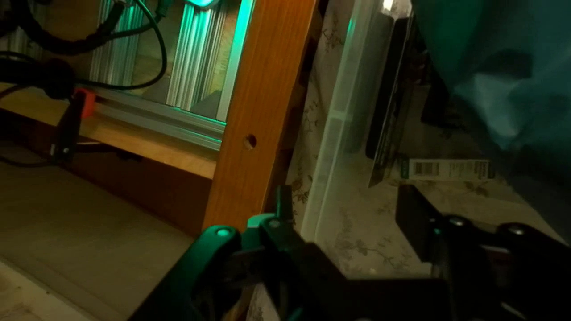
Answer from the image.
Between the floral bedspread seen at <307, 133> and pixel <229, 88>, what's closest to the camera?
I'd say pixel <229, 88>.
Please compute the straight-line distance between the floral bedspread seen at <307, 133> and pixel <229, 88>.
It's about 14.2 centimeters.
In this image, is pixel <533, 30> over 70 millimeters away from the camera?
Yes.
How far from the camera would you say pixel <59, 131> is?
44.9 centimeters, roughly.
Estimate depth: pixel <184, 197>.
Approximately 149.9 centimeters.
